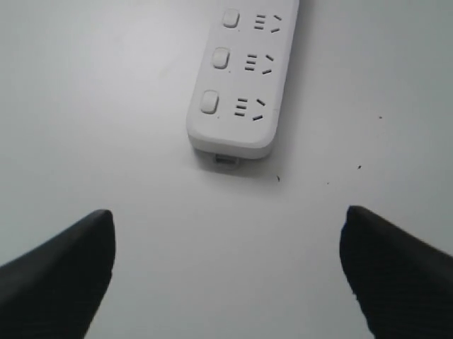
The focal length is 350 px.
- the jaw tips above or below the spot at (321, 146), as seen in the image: below
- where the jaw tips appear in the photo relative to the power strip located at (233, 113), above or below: below
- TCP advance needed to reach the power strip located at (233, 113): 0.164 m
